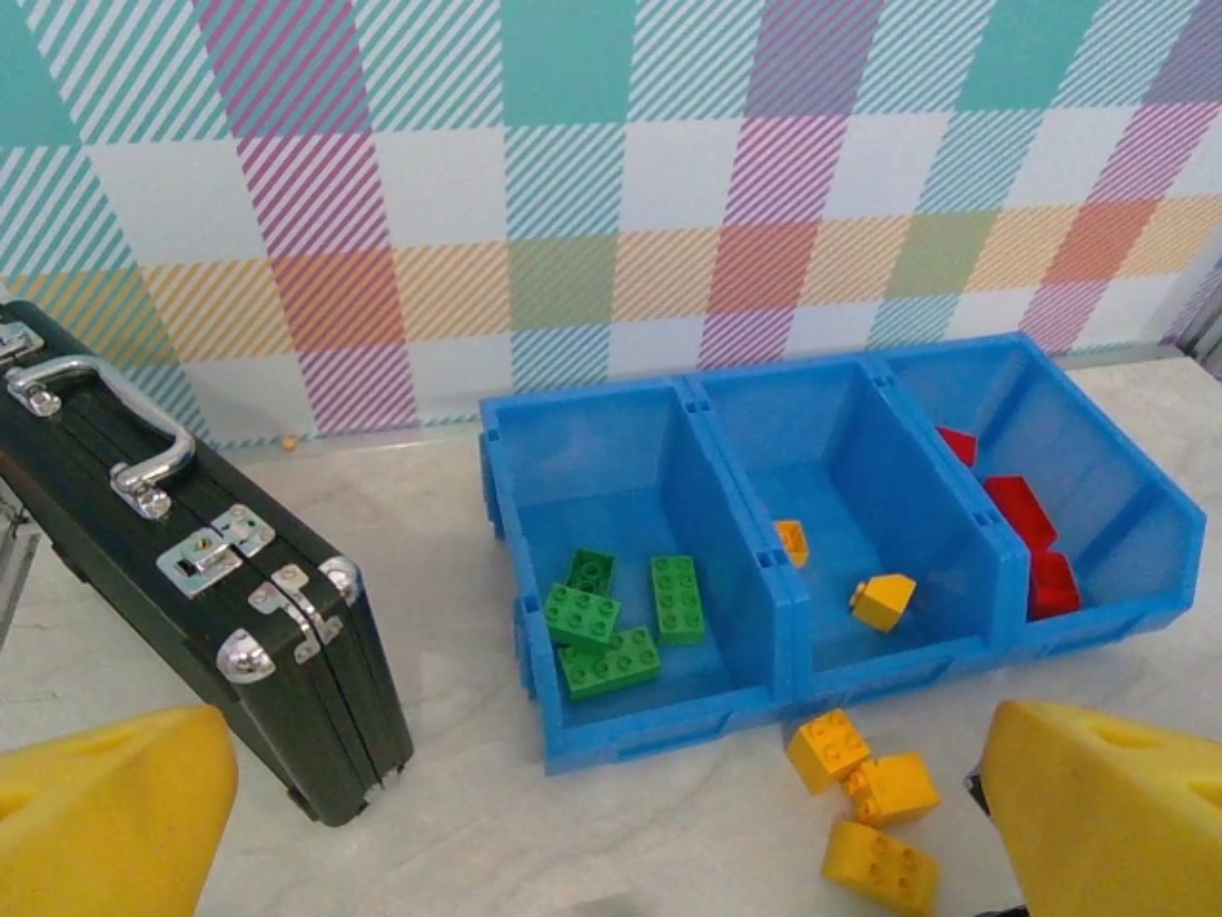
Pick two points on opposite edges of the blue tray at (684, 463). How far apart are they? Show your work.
Physical size ≈ 24.8 cm
Edges: (814, 359), (882, 694)
Size in pixels = √((882 - 814)² + (694 - 359)²) = 342 px
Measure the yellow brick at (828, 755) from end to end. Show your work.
Physical size ≈ 3.5 cm
Edges: (808, 724), (843, 776)
Size in pixels = √((843 - 808)² + (776 - 724)²) = 63 px
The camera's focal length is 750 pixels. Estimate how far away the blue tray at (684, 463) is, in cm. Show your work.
Depth = focal length × physical size / size in pixels = 750 × 24.8 / 342 = 54.4 cm
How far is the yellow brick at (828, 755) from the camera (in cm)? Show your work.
Depth = focal length × physical size / size in pixels = 750 × 3.5 / 63 = 41.7 cm
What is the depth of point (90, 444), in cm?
34.3
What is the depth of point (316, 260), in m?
0.552
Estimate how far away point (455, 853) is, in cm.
43.3
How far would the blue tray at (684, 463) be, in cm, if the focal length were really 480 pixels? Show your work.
Depth = focal length × physical size / size in pixels = 480 × 24.8 / 342 = 34.8 cm
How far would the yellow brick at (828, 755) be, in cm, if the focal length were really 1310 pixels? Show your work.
Depth = focal length × physical size / size in pixels = 1310 × 3.5 / 63 = 72.8 cm
